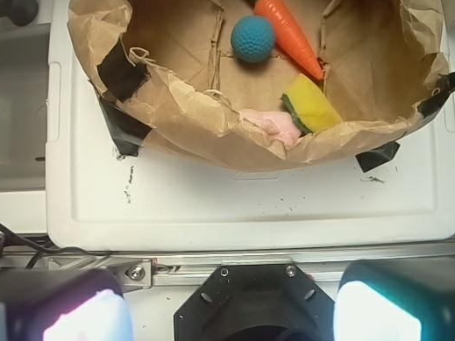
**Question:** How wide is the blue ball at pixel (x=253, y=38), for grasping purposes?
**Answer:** approximately 40 millimeters

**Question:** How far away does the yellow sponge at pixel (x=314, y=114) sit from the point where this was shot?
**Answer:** approximately 240 millimeters

